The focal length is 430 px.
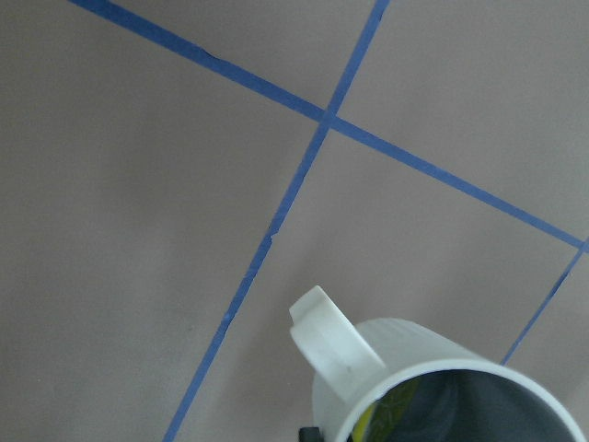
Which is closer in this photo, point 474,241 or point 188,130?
point 188,130

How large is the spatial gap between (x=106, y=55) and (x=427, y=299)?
0.365m

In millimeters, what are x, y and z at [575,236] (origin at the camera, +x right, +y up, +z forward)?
(328, -15, 498)

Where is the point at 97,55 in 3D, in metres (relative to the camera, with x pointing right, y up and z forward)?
(-0.116, 0.099, 0.251)

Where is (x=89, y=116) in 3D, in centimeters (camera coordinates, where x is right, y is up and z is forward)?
(-12.6, 6.6, 26.3)

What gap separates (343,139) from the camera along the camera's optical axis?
33.4 centimetres

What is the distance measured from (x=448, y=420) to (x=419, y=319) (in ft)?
0.788

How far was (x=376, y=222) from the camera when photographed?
38.0cm

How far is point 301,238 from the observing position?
1.176 ft

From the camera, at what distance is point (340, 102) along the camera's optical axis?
0.320 meters

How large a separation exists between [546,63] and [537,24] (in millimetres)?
38

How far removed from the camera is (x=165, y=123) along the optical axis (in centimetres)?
28.1

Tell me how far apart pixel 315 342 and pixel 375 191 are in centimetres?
21.5

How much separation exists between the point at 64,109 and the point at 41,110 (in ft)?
0.040

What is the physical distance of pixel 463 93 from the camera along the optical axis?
14.03 inches

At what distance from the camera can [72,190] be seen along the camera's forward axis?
0.907ft

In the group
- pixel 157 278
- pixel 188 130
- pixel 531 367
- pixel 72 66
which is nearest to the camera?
pixel 72 66

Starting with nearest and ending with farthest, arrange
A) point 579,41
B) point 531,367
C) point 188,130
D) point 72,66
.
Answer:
point 72,66
point 188,130
point 579,41
point 531,367

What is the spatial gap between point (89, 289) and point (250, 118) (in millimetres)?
169

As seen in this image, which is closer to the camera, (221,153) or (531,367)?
(221,153)

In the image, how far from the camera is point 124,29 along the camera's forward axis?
25.0 centimetres

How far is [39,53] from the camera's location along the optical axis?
9.45 inches

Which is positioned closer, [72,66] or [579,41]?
[72,66]
